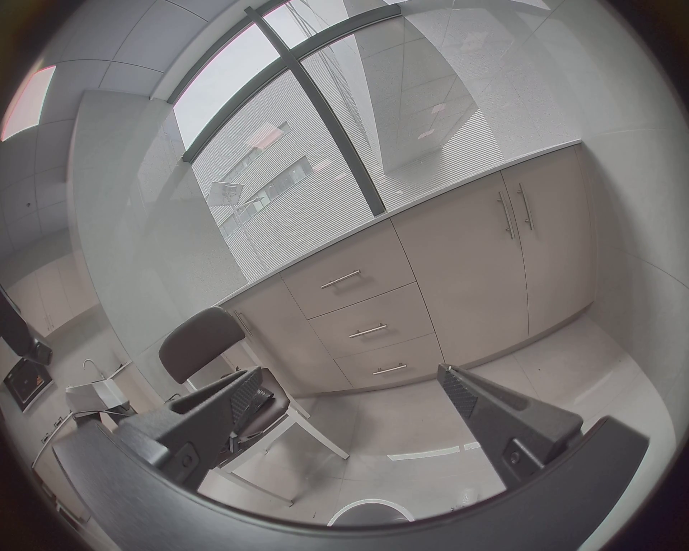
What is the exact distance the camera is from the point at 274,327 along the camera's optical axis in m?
0.791

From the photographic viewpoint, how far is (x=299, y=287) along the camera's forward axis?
0.680 m

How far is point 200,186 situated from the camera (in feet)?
3.969

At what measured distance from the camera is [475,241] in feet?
1.579

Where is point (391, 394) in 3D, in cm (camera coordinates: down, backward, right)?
(59.2, -81.4, 23.2)

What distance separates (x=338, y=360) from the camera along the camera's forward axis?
776 millimetres

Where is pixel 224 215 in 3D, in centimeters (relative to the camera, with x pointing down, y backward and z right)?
(-46.8, -123.7, -93.2)

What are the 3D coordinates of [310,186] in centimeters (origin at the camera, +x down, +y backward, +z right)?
(-51.2, -99.3, -19.9)

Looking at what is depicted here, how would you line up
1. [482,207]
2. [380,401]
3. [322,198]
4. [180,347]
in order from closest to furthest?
[482,207] → [180,347] → [380,401] → [322,198]

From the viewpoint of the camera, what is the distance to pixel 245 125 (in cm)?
93.9

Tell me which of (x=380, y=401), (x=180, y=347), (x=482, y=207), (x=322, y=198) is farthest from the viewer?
(x=322, y=198)

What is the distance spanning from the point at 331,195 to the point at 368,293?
0.642 m

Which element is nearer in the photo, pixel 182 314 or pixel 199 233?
pixel 182 314

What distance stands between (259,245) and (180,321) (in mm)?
719

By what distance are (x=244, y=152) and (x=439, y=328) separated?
1501mm

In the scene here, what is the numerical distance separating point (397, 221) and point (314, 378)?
2.719 feet

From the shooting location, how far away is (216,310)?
27.77 inches

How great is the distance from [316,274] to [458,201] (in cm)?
50.6

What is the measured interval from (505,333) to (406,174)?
858 millimetres

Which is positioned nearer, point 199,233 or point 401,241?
point 401,241

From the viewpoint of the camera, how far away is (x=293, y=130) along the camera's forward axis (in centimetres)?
89.0

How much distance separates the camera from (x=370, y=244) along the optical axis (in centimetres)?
56.2
